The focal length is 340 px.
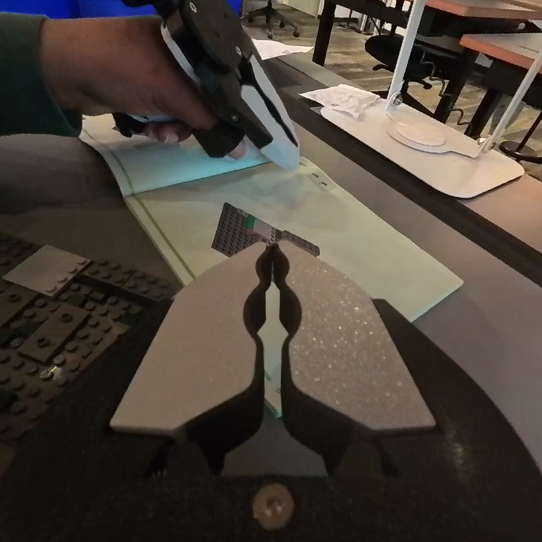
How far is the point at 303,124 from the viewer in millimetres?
415

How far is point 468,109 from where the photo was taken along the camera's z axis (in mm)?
2884

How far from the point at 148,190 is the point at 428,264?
0.226 meters

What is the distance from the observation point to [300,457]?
15.4 cm

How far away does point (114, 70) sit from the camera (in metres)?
0.222

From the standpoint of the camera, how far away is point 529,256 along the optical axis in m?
0.289

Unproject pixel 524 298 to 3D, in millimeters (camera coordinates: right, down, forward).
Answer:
(188, 20, 251)

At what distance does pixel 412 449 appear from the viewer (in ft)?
0.199

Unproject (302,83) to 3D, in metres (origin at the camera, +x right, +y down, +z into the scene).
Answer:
(0.049, -0.290, 0.522)

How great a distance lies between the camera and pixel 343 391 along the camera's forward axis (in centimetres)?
7.0

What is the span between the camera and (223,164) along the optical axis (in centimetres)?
30.7

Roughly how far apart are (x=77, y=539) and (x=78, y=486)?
1.1cm

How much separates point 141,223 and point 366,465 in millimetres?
228

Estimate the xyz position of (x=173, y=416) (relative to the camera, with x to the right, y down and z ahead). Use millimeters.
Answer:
(-19, 28, 66)

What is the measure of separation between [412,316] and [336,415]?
0.568ft

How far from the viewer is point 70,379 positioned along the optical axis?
0.528 feet
